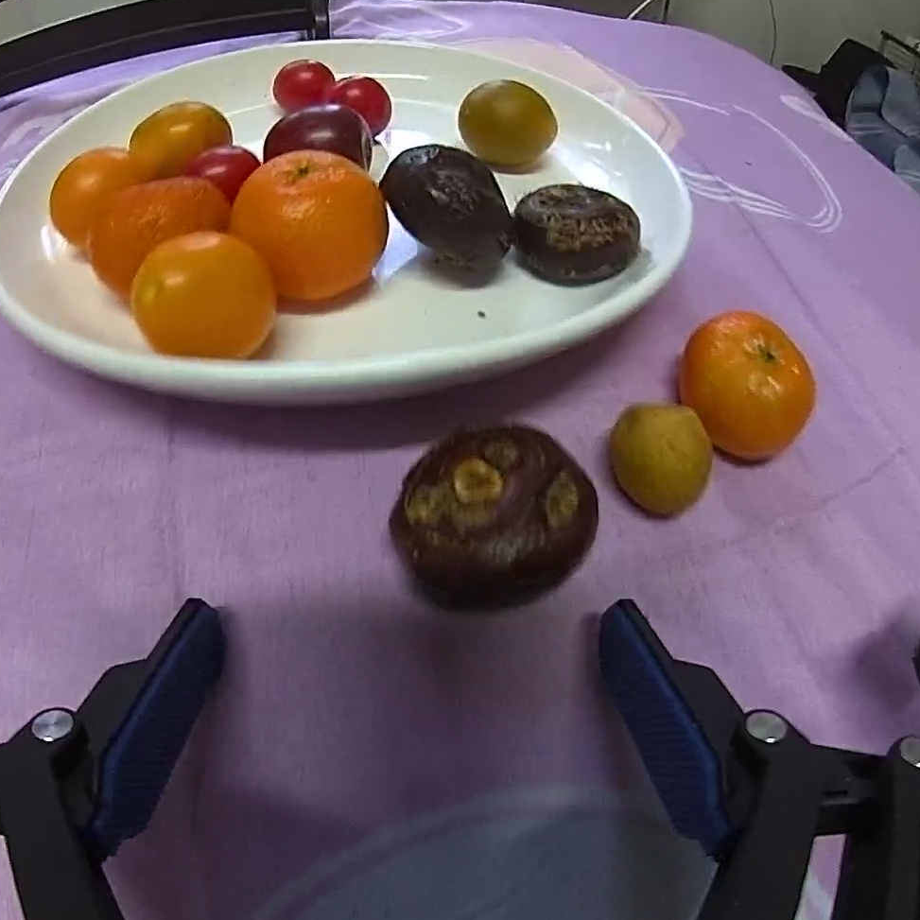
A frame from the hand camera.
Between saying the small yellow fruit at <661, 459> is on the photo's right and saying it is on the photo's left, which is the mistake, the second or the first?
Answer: The second.
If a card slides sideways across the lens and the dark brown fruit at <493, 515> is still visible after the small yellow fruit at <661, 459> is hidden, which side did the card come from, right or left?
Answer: Right.
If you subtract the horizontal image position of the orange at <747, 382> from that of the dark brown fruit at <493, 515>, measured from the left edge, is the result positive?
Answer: No.
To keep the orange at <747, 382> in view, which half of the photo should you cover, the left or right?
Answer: Left.
